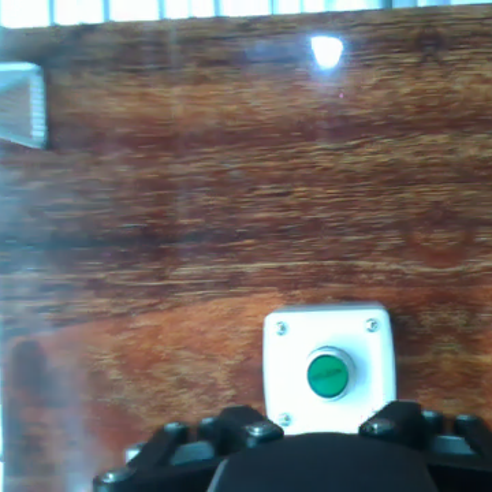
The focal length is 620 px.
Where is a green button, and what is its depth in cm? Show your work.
Pixel: (325, 371)
Edges: (328, 356), (328, 398)
Size in the image = 398 - 356 = 42 px
Physical size ≈ 2.3 cm
Distance from the camera = focal length * physical size / size in the image = 620 * 2.3 / 42 = 34.0 cm
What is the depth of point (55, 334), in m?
0.43
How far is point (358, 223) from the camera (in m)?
0.42
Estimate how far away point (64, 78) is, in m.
0.44
